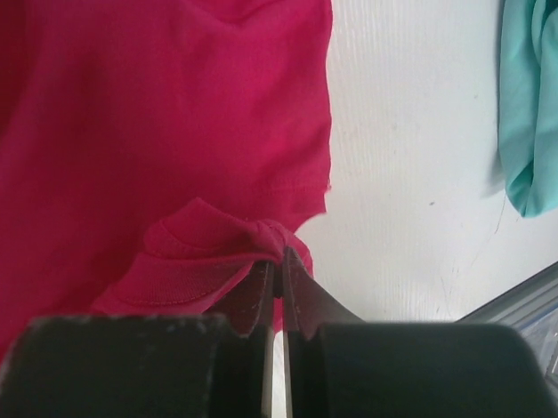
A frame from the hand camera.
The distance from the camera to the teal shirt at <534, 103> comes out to 0.240 m.
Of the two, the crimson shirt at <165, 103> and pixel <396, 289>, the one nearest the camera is the crimson shirt at <165, 103>.
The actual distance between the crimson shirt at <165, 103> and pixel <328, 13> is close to 0.093 m.
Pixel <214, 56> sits 0.162 m from the camera.
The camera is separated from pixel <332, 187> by 0.230 m.
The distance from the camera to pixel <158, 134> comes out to 0.165 m.
